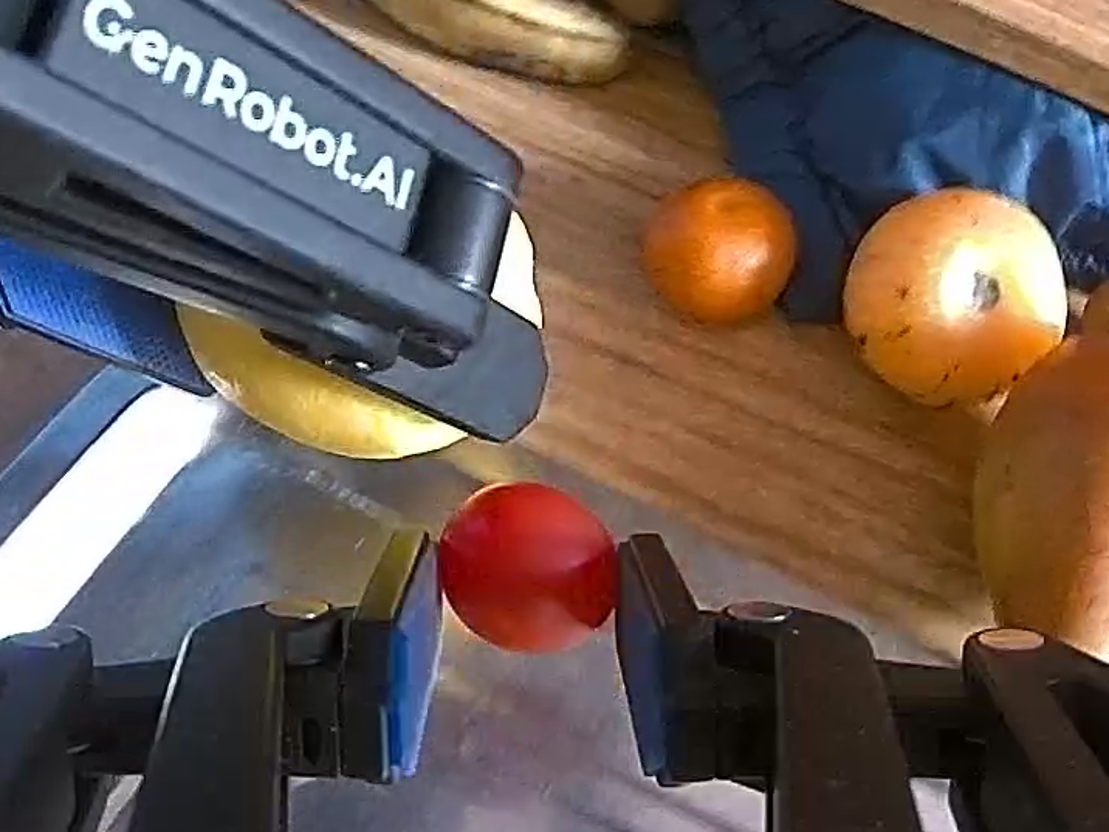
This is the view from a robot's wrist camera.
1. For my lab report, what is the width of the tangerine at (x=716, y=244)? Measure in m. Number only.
0.03
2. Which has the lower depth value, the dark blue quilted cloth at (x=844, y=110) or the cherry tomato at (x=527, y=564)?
cherry tomato
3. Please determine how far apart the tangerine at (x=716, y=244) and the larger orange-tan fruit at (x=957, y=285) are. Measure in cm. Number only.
5
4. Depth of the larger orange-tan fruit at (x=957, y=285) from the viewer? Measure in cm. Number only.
22
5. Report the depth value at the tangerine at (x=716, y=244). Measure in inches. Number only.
10
